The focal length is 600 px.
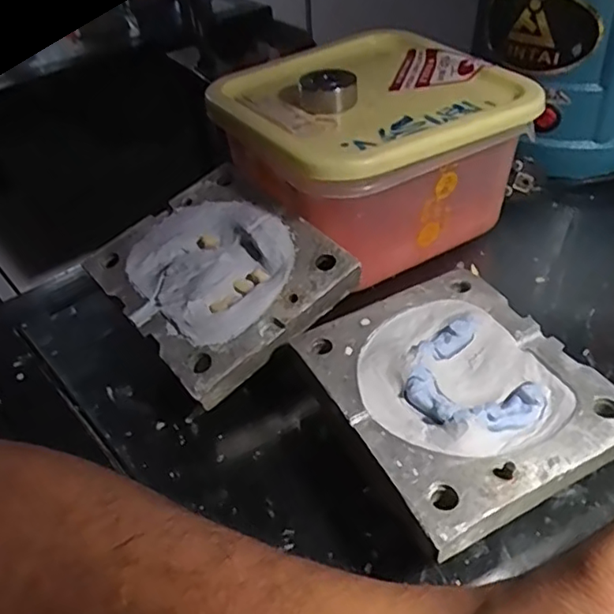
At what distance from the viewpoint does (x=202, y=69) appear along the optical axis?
677 mm

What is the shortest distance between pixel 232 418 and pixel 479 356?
137 mm

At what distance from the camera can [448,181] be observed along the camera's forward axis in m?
0.36

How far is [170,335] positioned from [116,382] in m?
0.06

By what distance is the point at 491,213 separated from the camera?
407 mm

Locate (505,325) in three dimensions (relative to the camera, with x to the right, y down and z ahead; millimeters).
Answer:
(100, 9, 302)

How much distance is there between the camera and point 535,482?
0.775 feet

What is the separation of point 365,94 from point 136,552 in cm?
30.6

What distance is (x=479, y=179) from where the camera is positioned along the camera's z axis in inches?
14.80

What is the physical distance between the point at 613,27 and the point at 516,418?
29.6cm

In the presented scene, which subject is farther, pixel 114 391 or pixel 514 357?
pixel 114 391

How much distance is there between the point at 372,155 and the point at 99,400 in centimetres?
20.5

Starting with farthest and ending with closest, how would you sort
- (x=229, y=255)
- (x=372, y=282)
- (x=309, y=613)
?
(x=372, y=282) > (x=229, y=255) > (x=309, y=613)

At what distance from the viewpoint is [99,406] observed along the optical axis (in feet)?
1.12

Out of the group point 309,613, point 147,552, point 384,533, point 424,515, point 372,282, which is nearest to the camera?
point 309,613

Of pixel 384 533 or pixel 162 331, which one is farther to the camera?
pixel 162 331

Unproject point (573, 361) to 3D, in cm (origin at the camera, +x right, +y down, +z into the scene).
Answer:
(12.5, 2.6, 28.0)

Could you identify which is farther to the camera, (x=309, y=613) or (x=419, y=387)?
(x=419, y=387)

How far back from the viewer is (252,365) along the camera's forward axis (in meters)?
0.31

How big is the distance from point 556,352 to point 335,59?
255 mm

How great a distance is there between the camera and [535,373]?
0.924ft

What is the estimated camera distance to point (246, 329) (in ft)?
1.02

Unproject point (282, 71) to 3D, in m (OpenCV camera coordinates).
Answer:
(-0.017, -0.162, 0.412)
